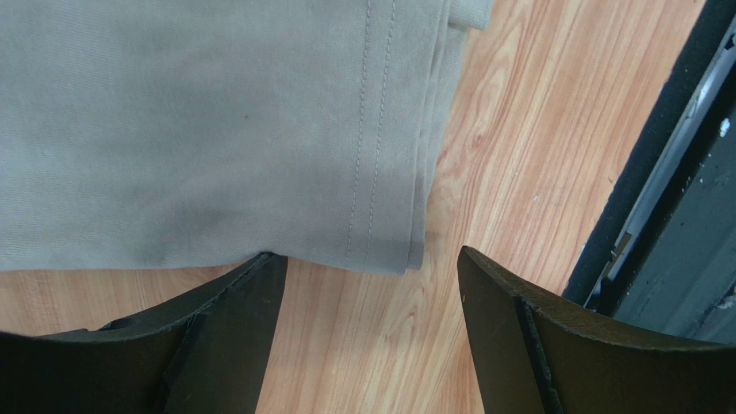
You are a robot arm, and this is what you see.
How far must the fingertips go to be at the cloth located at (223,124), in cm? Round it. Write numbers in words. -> Seven centimetres.
